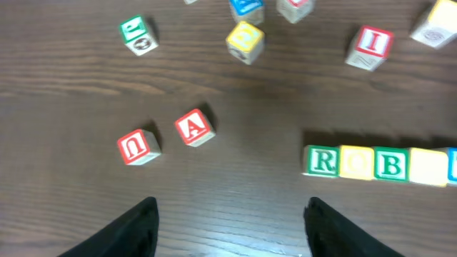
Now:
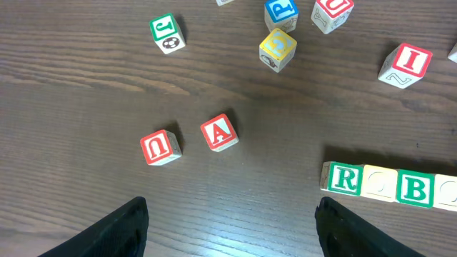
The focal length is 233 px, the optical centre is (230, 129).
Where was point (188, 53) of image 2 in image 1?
[161, 53]
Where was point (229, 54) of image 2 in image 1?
[201, 51]
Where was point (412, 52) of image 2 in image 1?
[373, 34]
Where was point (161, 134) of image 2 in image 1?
[138, 134]
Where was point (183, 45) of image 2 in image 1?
[155, 45]
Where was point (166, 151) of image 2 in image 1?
[143, 150]
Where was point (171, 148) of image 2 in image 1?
[149, 147]
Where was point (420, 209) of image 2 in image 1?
[397, 185]
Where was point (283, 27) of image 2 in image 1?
[248, 20]
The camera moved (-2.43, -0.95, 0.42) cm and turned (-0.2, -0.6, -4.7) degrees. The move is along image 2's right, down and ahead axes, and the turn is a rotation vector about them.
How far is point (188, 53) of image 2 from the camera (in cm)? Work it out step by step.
Match in image 1: (161, 53)
Lens distortion: small
Corrected for the turn = (161, 53) rotated by (0.2, 0.6, 4.7) degrees = (170, 47)
Parallax in x = 170 - 188 = -18 px
Pixels from centre = 170 - 230 = -60 px
Depth = (focal length × move right - pixels from centre × move ahead) / parallax = (233 × (-2.43) - (-60) × 0.42) / (-18) = (-566.19 - (-25.2)) / (-18) = -540.99 / (-18) = 30.1 cm
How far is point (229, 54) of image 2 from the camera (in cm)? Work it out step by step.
Match in image 1: (201, 51)
Lens distortion: small
Corrected for the turn = (201, 51) rotated by (0.2, 0.6, 4.7) degrees = (210, 48)
Parallax in x = 210 - 229 = -19 px
Pixels from centre = 210 - 230 = -20 px
Depth = (focal length × move right - pixels from centre × move ahead) / parallax = (233 × (-2.43) - (-20) × 0.42) / (-19) = (-566.19 - (-8.4)) / (-19) = -557.79 / (-19) = 29.4 cm
